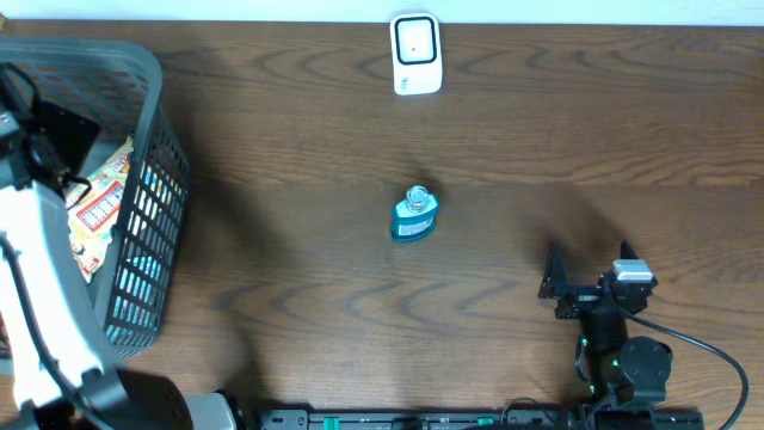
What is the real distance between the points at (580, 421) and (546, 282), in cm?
18.2
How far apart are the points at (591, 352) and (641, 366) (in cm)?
10.5
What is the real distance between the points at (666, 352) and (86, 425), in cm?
57.6
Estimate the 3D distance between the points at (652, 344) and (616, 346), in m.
0.037
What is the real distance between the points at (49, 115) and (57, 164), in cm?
17.4
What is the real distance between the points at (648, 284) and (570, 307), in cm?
10.9
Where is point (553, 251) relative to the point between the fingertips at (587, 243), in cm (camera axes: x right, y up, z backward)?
-5.4, -1.1, 1.7
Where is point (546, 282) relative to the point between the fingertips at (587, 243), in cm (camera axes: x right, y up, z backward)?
-6.1, -5.4, 1.0
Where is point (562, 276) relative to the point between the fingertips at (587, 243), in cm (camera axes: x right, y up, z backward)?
-5.4, -4.1, 5.6
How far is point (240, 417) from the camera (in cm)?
70.5
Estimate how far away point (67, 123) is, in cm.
64.9
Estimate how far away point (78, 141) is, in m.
0.638
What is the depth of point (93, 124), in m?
0.660
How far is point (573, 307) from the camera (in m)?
0.701
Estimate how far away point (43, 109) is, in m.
0.644
